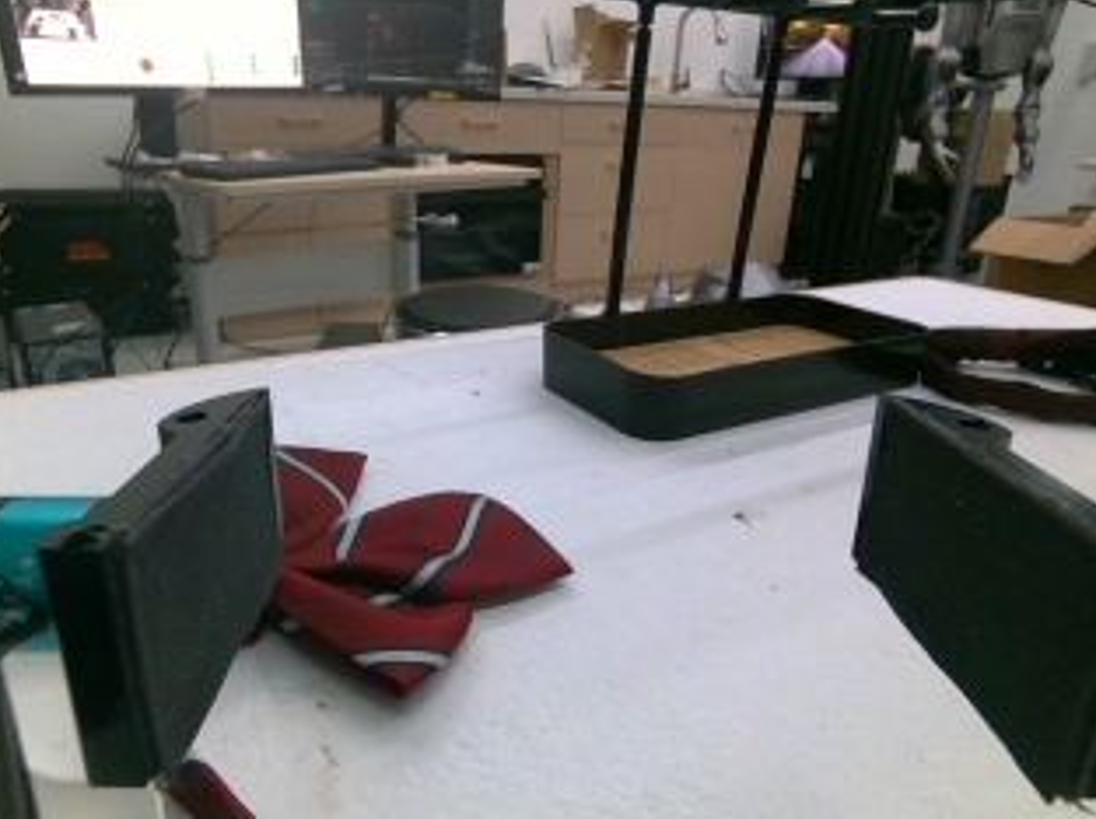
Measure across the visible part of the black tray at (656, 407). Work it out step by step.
Actual size ≈ 19.8 cm
Edge pixels: (552, 388), (927, 342)
Apparent size = √((927 - 552)² + (388 - 342)²) = 378 px
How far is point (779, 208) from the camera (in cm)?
357.4
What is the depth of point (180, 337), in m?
2.696
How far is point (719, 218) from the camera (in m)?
3.428
